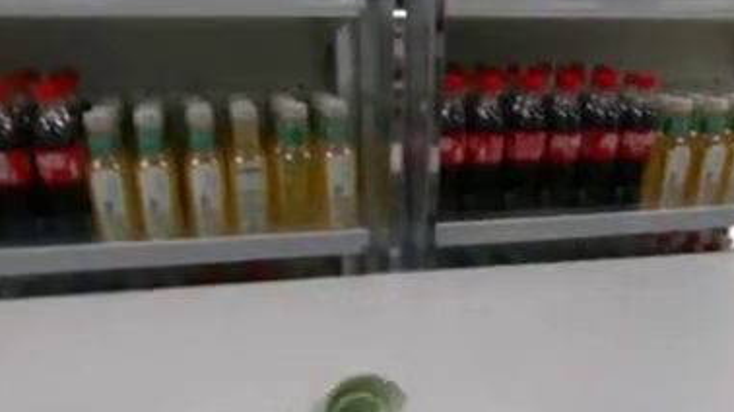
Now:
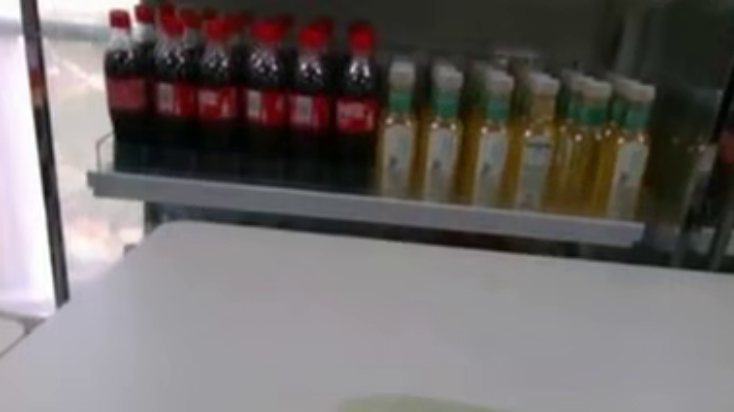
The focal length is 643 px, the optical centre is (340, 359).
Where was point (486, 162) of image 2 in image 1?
[203, 193]
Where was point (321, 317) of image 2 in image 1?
out of view
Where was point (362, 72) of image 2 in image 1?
[54, 121]
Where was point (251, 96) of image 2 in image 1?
out of view
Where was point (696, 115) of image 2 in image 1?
[381, 124]
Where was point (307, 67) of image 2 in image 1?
out of view
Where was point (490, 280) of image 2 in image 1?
[101, 327]
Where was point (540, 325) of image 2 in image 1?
[121, 368]
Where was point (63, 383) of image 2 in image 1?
out of view
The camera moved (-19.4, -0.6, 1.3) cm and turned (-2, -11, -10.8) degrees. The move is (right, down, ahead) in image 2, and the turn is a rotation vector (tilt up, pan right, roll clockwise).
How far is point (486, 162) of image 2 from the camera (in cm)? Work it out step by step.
In image 1: (203, 193)
Lens distortion: small
Without the rotation = (203, 193) rotated by (2, 11, 10.8) degrees = (362, 161)
Parallax in x = 362 - 486 = -124 px
Pixels from centre = 362 - 340 = 22 px
Depth = (focal length * move right - pixels from centre * move ahead) / parallax = (643 * (-19.4) - 22 * 1.3) / (-124) = (-12474.2 - 28.6) / (-124) = -12502.8 / (-124) = 100.8 cm
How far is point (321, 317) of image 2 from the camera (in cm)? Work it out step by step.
In image 1: out of view, so can't triangulate
Depth: about 41.3 cm
